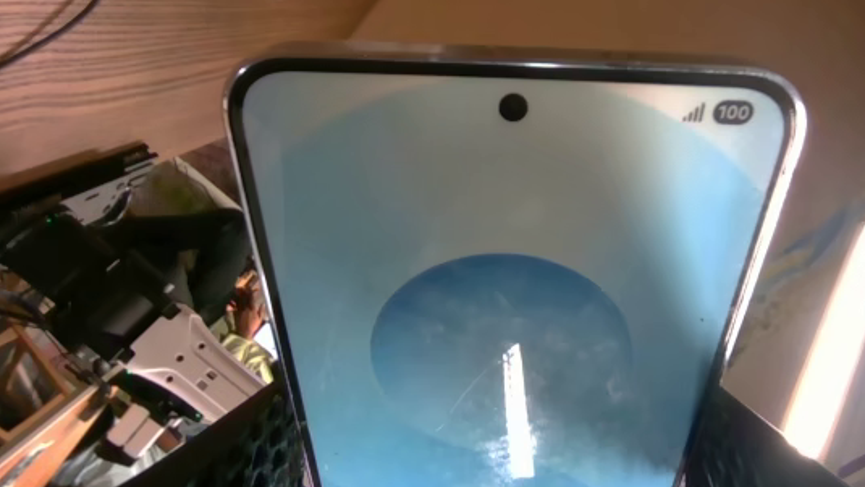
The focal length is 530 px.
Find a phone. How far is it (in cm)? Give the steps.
Location: (514, 203)
Opposite edges: (264, 279), (754, 279)
Size in the image = 754 − 264 = 490 px
Actual size ≈ 7.2 cm
Distance = focal length × actual size ÷ size in the image = 530 × 7.2 ÷ 490 = 7.8 cm
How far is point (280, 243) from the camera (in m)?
0.075
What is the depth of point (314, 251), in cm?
7.5
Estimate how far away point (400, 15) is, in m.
0.848
